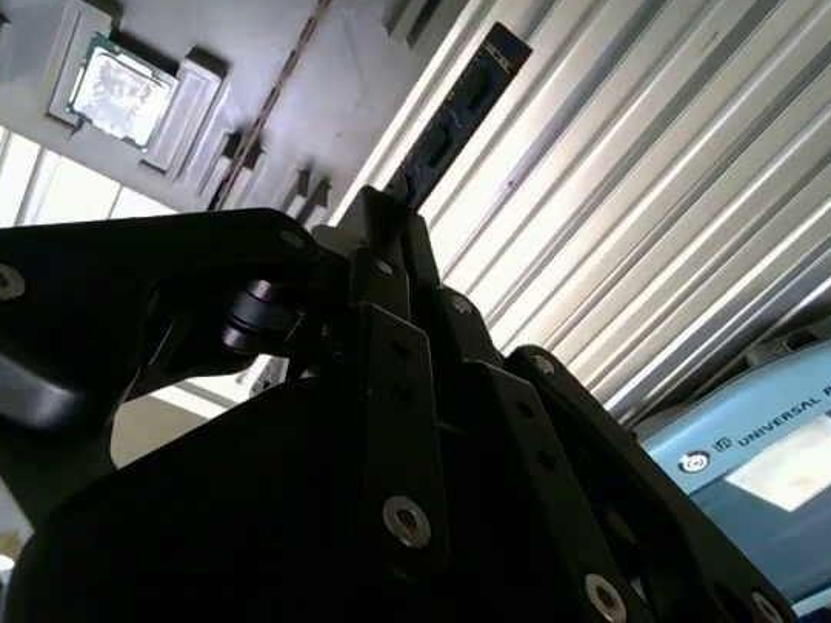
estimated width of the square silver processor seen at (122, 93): 0.036 metres
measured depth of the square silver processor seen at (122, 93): 0.250 metres
